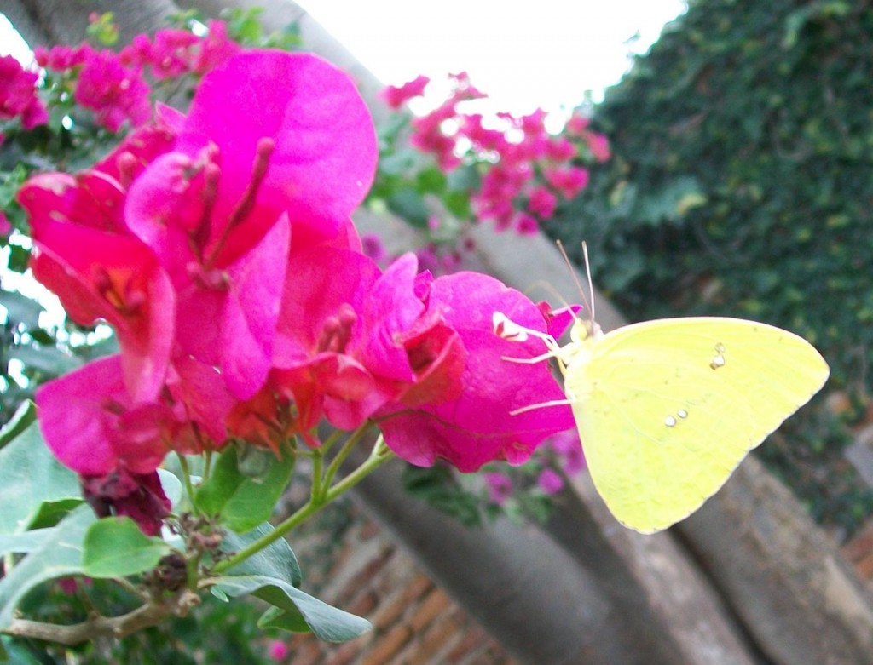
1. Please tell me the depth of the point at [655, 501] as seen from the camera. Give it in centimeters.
25.0 cm
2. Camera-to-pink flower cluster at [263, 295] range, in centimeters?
14.7 cm
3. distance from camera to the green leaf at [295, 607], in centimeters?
16.8 cm
